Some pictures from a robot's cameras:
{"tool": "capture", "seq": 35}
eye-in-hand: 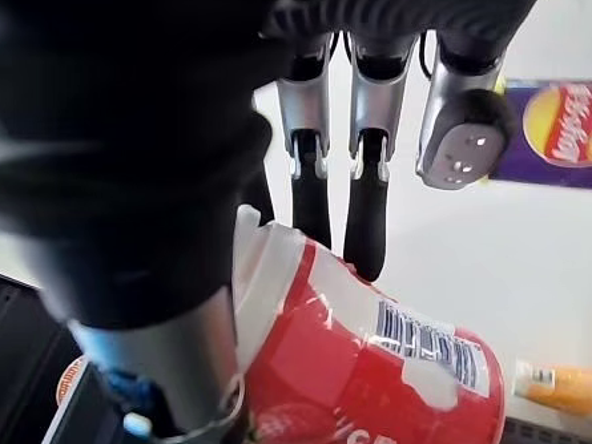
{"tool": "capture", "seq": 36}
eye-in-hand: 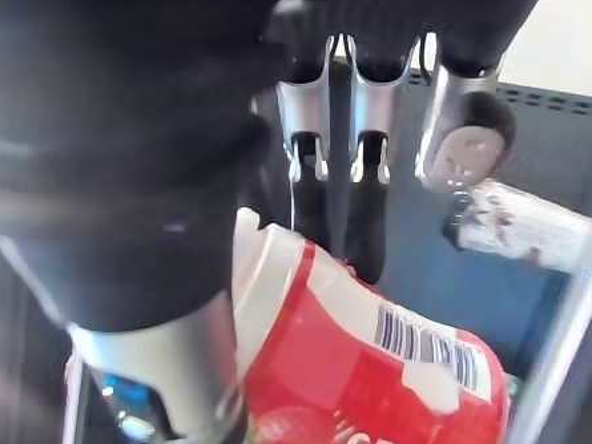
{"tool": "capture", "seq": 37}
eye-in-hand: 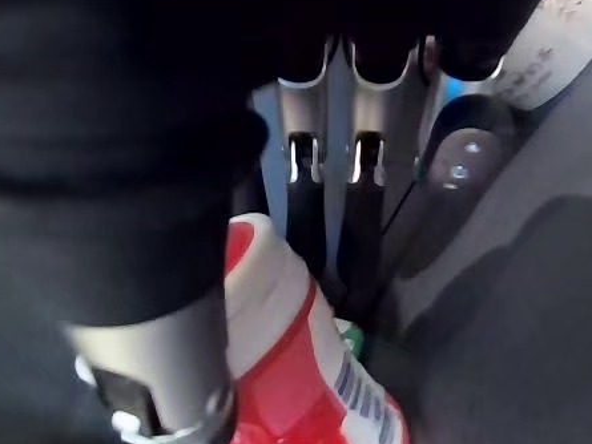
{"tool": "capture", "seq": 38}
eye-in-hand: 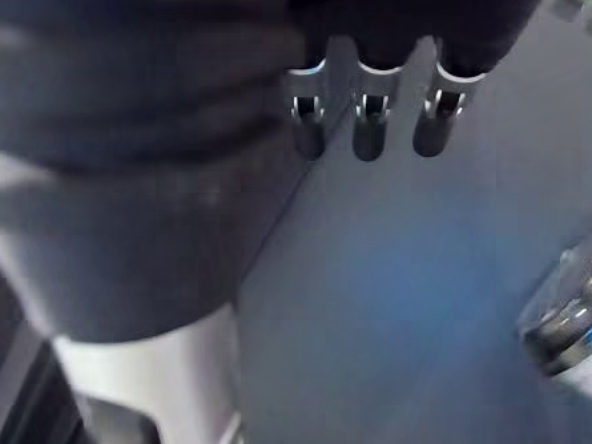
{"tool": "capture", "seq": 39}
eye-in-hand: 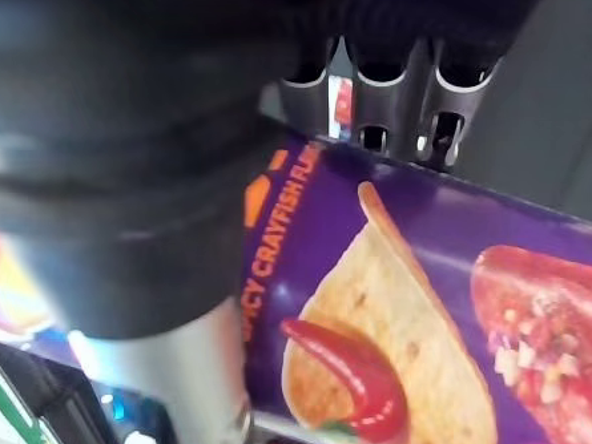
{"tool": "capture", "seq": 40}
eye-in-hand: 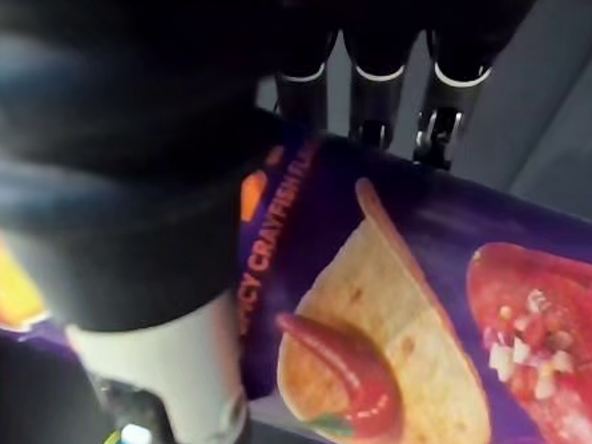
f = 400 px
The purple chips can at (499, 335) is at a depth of 83 millimeters.
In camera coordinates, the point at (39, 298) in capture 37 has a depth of 62 millimeters.
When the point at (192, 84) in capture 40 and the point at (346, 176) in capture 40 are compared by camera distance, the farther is the point at (346, 176) in capture 40.
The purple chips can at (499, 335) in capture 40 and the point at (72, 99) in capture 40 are 86 millimeters apart.
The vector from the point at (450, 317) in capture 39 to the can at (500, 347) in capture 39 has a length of 11 millimeters.
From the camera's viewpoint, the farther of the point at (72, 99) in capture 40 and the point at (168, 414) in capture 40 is the point at (168, 414) in capture 40.
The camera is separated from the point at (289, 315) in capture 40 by 87 millimeters.
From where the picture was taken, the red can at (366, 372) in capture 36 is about 103 millimeters away.
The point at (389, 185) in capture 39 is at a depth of 88 millimeters.
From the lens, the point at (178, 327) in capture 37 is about 67 millimeters away.
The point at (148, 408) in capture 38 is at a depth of 68 millimeters.
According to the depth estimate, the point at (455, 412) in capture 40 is 86 millimeters from the camera.
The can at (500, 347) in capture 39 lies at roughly 78 millimeters from the camera.
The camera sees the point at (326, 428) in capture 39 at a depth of 85 millimeters.
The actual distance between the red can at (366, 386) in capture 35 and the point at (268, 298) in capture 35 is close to 34 millimeters.
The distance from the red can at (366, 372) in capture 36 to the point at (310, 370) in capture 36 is 16 millimeters.
